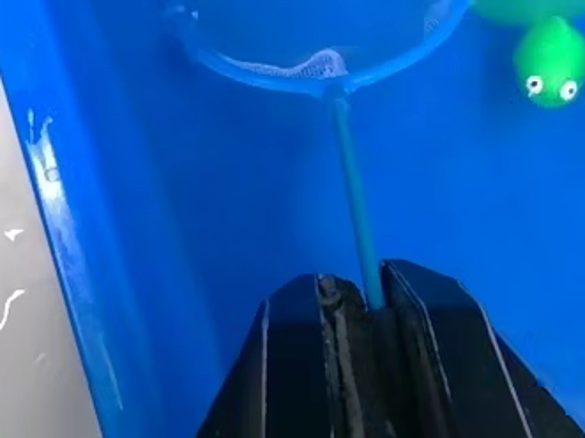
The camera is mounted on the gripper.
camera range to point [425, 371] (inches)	3
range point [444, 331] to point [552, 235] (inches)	4
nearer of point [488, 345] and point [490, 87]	point [488, 345]
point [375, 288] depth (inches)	4
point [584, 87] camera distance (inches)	6
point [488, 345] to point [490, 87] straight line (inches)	4
